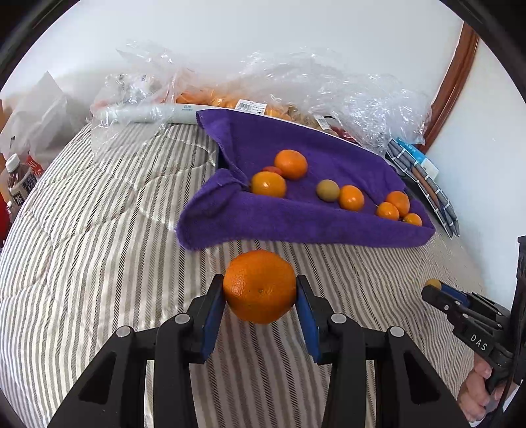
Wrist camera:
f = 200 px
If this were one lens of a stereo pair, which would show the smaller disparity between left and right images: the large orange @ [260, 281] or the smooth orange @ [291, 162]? the smooth orange
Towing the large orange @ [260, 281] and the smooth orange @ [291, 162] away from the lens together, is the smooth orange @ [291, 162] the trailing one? no
